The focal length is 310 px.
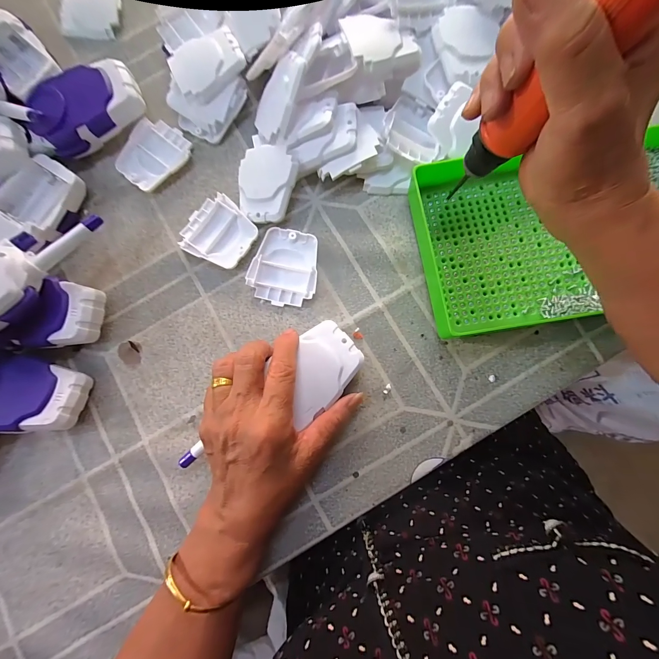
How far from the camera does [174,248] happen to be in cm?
29.4

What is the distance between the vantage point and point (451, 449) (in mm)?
264

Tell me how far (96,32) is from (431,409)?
1.571ft

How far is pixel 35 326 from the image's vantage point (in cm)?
25.2

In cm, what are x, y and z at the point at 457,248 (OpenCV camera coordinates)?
(11.3, -7.1, 27.3)

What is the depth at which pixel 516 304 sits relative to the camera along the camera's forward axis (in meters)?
0.263

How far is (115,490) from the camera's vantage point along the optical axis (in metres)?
0.269

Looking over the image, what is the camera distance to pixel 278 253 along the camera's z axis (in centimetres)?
28.6

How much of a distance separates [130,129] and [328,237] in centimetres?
21.5

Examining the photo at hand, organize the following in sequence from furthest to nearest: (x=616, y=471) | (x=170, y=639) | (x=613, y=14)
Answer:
(x=616, y=471) → (x=170, y=639) → (x=613, y=14)

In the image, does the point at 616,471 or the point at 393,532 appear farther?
the point at 616,471

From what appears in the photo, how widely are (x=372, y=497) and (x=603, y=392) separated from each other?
556 millimetres

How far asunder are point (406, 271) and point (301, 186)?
12.9 centimetres

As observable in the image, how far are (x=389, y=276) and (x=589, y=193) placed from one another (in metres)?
0.150

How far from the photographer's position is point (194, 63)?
0.894 ft

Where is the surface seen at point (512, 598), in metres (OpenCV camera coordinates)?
(0.095, 0.140, 0.161)

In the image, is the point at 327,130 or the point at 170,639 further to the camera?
the point at 327,130

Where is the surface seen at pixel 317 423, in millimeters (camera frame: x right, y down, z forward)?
(-9, 72, 238)

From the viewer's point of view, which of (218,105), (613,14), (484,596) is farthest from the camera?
(218,105)

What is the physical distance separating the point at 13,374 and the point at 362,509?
12.01 inches

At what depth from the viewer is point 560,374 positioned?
26.8cm

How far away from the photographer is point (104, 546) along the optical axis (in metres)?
0.259

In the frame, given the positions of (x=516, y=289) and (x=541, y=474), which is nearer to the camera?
(x=516, y=289)
